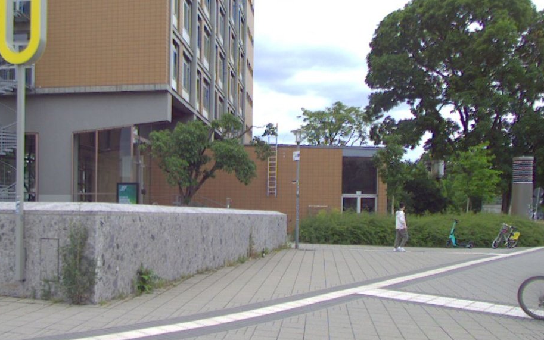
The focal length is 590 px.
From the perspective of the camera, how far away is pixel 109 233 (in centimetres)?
856

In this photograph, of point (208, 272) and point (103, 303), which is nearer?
point (103, 303)

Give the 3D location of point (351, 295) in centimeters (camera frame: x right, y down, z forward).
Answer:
(133, 205, 1014)

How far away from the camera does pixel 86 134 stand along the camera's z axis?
127 feet

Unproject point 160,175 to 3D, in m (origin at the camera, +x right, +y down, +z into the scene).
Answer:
(-6.61, 0.33, 34.73)

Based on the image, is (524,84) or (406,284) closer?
(406,284)

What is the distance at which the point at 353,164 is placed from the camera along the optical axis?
136ft

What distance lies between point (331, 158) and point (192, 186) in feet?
26.8

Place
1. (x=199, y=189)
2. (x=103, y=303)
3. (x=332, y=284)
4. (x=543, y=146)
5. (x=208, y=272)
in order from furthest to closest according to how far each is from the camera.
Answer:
(x=543, y=146) → (x=199, y=189) → (x=208, y=272) → (x=332, y=284) → (x=103, y=303)

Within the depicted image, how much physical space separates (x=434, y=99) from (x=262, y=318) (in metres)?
47.8

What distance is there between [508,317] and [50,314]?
6.53 meters

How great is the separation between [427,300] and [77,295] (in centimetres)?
565

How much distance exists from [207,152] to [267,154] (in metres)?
5.26

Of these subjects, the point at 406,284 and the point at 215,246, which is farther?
the point at 215,246

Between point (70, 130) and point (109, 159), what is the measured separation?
13.8 ft

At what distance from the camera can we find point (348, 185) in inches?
1609

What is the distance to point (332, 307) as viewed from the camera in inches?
347

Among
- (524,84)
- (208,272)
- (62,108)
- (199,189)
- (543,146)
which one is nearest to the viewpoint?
(208,272)

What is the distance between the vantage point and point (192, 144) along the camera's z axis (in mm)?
29544

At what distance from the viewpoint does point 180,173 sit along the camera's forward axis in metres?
29.5

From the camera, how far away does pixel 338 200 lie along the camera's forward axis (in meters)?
35.0

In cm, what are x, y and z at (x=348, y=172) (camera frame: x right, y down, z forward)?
(514, 20, 4165)

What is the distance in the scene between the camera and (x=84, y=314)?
731 centimetres
